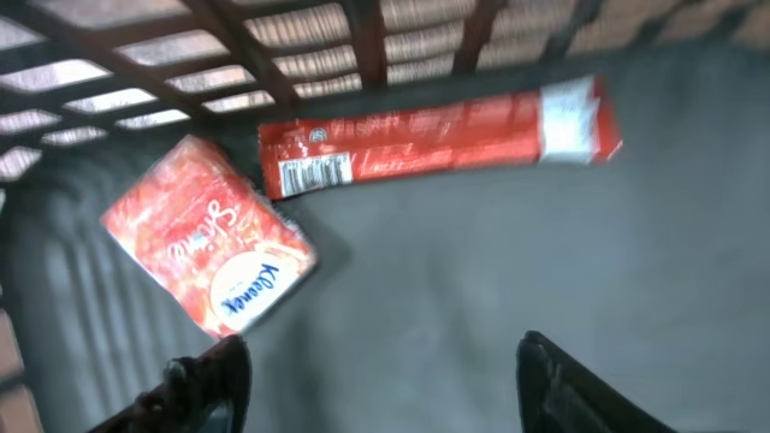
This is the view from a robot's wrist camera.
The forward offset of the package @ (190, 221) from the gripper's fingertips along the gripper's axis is 68 mm.
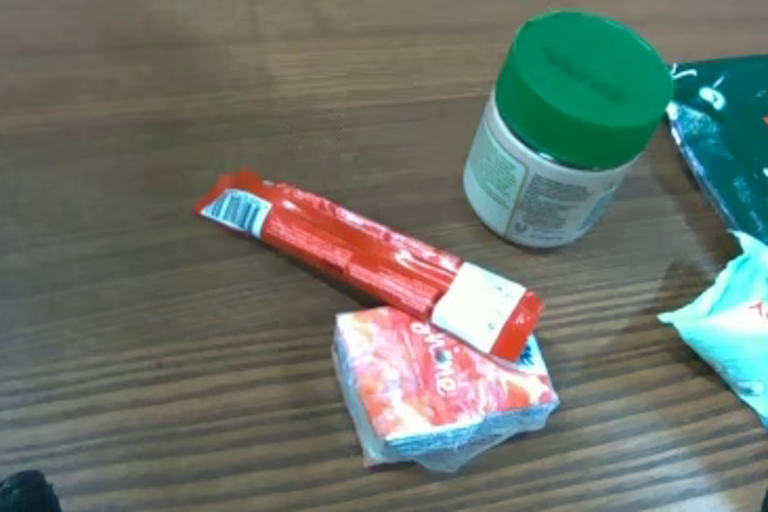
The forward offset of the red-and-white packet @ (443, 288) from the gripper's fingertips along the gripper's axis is 152 mm.
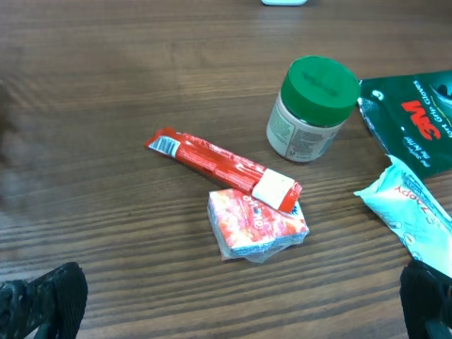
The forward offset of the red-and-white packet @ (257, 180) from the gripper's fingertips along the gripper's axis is 152 mm.
